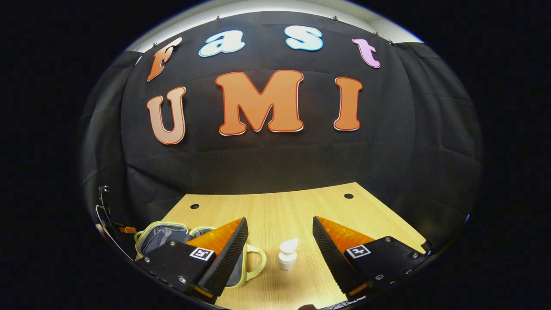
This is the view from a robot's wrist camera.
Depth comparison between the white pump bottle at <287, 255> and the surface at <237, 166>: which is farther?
Probably the surface at <237, 166>.
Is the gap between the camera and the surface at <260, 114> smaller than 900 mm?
yes
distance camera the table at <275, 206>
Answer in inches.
Maybe 26.3 in.
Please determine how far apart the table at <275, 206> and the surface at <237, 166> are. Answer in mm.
Straight line: 299 mm.
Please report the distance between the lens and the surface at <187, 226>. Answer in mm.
Looks like 478 mm.
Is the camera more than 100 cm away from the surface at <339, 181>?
no
